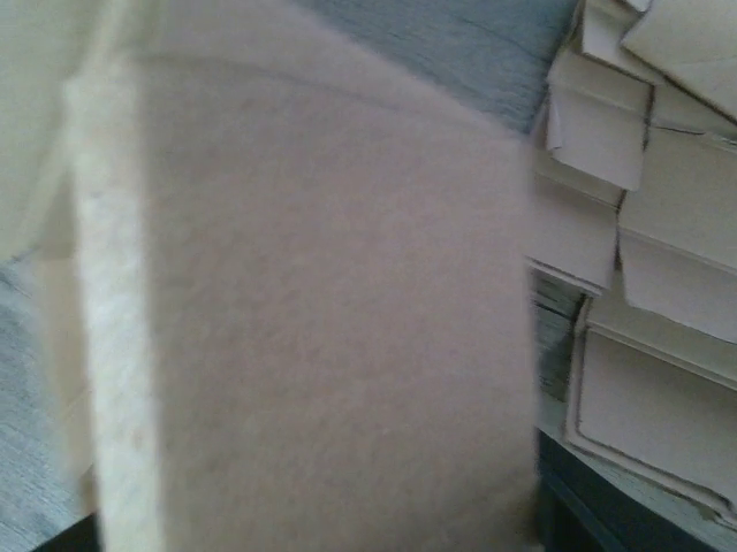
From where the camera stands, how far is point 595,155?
216 mm

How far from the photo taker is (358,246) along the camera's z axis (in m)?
0.063

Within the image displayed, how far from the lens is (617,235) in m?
0.220

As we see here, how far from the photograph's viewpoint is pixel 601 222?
0.732ft

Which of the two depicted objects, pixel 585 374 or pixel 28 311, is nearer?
pixel 585 374

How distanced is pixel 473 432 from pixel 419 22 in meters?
0.275

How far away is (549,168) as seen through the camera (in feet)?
0.775

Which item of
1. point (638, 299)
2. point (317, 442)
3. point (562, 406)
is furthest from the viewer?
point (562, 406)

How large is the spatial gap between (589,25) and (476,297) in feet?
0.750

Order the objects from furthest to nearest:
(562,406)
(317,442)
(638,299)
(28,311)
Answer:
(28,311)
(562,406)
(638,299)
(317,442)

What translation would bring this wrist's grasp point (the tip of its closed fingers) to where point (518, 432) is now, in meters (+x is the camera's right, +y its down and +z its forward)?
(0.021, -0.011, -0.030)

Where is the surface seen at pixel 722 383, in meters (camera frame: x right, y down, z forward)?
(0.167, 0.050, 0.208)

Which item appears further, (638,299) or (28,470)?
(28,470)

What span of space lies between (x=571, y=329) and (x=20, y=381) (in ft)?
0.959

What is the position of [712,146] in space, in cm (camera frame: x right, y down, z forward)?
(17.6, -6.6, 22.6)

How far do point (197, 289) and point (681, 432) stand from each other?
0.691 ft

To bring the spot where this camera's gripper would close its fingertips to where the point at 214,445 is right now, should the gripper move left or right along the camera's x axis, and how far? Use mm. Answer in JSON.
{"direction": "left", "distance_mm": 20}

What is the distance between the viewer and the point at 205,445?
0.176 feet

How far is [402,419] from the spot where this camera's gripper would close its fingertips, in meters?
0.039

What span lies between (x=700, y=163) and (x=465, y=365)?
0.235m

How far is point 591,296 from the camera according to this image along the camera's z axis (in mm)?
223

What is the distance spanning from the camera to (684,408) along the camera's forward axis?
0.195 metres

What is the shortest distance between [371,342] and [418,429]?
0.044 ft

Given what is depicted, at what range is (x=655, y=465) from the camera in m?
0.173

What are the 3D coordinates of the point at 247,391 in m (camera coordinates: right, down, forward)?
(-0.015, 0.014, 0.056)

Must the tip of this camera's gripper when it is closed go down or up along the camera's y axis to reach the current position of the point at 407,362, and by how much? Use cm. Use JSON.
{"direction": "up", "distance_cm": 2.3}

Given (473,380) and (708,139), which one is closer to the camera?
(473,380)
